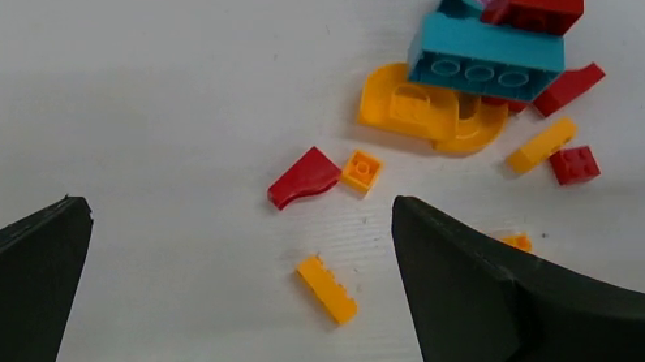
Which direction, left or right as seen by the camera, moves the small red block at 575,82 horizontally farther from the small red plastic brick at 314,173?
Right
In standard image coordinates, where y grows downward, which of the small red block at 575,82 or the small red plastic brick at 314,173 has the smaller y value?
The small red block
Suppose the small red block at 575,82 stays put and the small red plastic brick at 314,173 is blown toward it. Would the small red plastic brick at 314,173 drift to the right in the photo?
Yes
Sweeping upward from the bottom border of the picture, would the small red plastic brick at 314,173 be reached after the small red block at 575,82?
No
